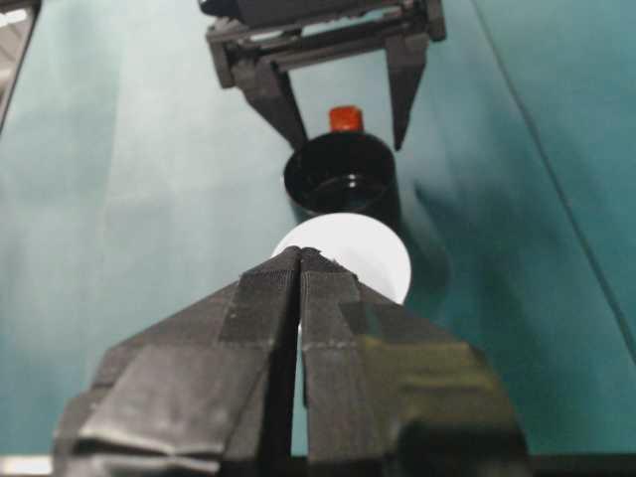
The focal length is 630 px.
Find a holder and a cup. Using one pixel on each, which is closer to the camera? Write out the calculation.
Holder: at (338, 179), depth ≈ 43.6 cm
Cup: at (363, 253), depth ≈ 36.9 cm
Depths: 36.9 < 43.6
Closer: cup
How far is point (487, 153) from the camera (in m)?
0.458
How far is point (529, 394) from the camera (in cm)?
34.7
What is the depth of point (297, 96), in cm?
53.6
